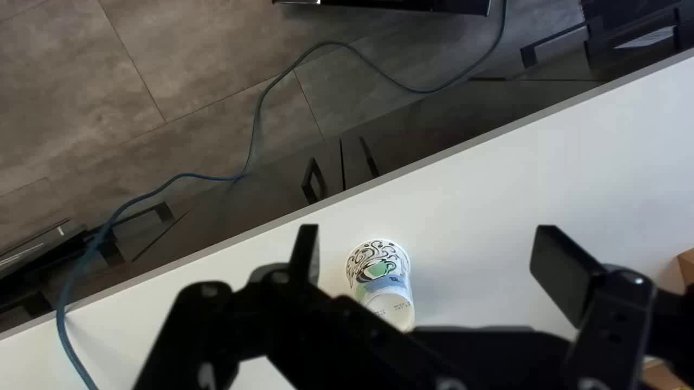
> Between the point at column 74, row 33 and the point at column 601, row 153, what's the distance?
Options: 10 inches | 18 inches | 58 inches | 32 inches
58 inches
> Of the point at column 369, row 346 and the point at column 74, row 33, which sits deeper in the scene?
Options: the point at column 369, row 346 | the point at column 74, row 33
the point at column 74, row 33
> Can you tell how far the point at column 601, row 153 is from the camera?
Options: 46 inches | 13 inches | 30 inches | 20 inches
20 inches
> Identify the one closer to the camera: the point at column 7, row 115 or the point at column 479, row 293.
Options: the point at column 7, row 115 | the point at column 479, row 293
the point at column 479, row 293
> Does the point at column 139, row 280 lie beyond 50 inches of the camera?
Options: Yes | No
No
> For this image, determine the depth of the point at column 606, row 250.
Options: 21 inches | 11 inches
21 inches
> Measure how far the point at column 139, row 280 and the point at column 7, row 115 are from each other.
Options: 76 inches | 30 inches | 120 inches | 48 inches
48 inches
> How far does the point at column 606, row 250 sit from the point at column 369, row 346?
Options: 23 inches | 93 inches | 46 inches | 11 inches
23 inches
